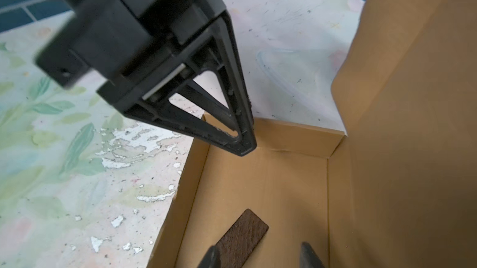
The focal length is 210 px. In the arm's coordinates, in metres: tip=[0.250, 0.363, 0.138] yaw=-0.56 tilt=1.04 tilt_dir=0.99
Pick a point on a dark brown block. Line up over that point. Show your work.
Dark brown block: pixel (238, 242)
Where the gripper would land: (250, 267)
Error right in the image: about -0.013 m
Error up in the image: about 0.020 m
Image right, in the arm's axes = (cos(yaw), sin(yaw)) = (cos(-0.56), sin(-0.56)) = (0.847, -0.531)
Image up, in the arm's axes = (-sin(yaw), cos(yaw)) = (0.531, 0.847)
Move = error right * image right + error up * image up = -0.013 * (0.847, -0.531) + 0.020 * (0.531, 0.847) = (0.000, 0.024) m
Target = tip + move = (0.250, 0.363) + (0.000, 0.024) = (0.250, 0.387) m
Length of the move = sqrt(0.000^2 + 0.024^2) = 0.024 m
Already lined up (within 0.02 m)? 0.024 >= 0.02, so no
